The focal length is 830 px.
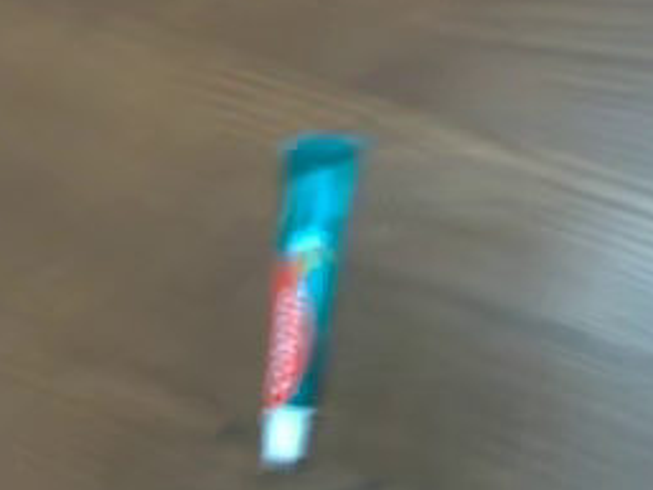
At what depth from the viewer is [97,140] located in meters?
0.422

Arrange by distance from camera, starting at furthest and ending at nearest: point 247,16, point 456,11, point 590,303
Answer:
point 247,16
point 456,11
point 590,303

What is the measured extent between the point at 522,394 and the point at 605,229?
8.2cm

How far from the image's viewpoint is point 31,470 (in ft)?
1.363

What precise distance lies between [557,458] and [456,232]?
108mm

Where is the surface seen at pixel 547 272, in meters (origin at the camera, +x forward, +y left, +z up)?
(0.364, -0.099, -0.012)

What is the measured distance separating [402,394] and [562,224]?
10.5cm

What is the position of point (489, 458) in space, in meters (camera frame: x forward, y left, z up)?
(0.363, -0.072, -0.094)

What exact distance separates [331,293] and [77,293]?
0.129 metres

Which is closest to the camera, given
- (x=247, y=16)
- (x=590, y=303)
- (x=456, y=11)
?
(x=590, y=303)

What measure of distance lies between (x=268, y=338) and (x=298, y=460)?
0.057 m

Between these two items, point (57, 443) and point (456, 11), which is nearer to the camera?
point (456, 11)

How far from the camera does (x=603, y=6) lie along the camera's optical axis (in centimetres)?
36.7

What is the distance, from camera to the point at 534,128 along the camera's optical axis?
0.370 meters

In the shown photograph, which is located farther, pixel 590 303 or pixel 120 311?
pixel 120 311

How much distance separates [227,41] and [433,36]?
0.337ft

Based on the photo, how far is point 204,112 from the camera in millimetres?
410

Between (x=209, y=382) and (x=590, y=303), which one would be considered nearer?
(x=590, y=303)

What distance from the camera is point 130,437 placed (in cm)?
40.4

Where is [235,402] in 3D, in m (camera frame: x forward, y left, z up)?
(0.393, 0.042, -0.073)

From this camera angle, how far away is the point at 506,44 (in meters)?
0.376

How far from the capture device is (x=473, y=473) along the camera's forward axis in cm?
36.4

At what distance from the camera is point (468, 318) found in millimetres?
370
